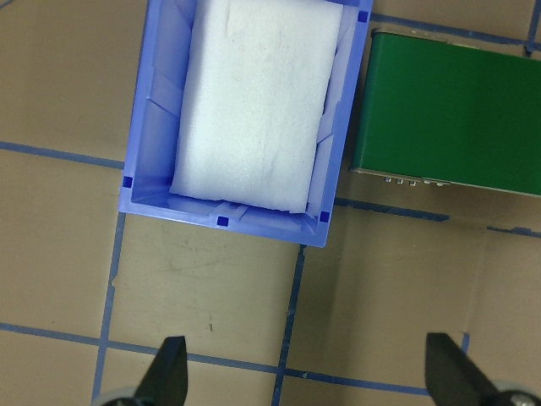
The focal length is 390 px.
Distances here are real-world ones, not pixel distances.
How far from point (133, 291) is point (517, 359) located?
528 mm

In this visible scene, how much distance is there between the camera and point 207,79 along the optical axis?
46.8 cm

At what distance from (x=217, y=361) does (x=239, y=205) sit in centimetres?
21.7

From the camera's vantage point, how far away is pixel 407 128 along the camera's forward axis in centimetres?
43.6

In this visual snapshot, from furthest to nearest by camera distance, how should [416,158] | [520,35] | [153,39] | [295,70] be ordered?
1. [520,35]
2. [295,70]
3. [416,158]
4. [153,39]

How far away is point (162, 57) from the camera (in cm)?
38.8

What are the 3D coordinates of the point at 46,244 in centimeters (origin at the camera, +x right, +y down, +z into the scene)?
(-29.7, 5.2, 51.2)

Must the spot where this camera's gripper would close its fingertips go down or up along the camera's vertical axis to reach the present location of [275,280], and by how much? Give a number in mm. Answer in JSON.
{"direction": "down", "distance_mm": 43}

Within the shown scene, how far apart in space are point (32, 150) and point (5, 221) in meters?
0.099

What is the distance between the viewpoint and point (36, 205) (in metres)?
0.508

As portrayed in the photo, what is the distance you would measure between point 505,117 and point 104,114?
18.88 inches

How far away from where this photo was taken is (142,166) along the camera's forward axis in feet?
1.268

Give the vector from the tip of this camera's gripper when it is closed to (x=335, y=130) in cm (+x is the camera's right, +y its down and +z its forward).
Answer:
(4.7, -12.8, 21.2)

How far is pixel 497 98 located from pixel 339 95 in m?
0.194

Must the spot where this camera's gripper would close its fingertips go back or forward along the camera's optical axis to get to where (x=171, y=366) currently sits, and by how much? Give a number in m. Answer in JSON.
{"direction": "back", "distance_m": 0.036}

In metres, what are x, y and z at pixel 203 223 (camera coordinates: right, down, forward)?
(-0.066, 0.018, 0.373)

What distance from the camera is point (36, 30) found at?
19.36 inches

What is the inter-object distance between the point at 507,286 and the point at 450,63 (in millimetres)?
306

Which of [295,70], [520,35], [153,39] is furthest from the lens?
[520,35]

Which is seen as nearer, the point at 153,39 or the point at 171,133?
the point at 153,39

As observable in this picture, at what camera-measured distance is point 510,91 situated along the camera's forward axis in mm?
436

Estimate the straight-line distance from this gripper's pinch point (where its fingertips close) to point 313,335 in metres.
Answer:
0.386

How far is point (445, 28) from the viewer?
1.640ft

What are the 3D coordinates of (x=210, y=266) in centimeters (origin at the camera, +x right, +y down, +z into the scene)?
(-8.2, 8.2, 51.7)

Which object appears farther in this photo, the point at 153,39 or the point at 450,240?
the point at 450,240

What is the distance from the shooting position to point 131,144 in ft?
1.207

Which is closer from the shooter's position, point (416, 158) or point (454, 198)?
point (416, 158)
